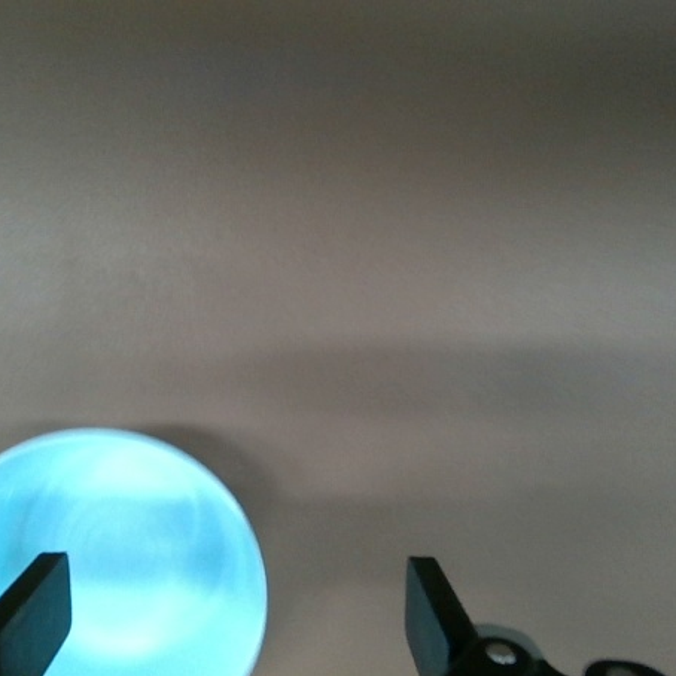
Prompt: Which side of the fingers is the blue bowl at (94, 566) on, and how far over? (in millimetres) Count right as positive.
Response: -64

Prompt: Along the direction of approach, how far does the blue bowl at (94, 566) lie ahead of the tips? (in millimetres)
Response: 64

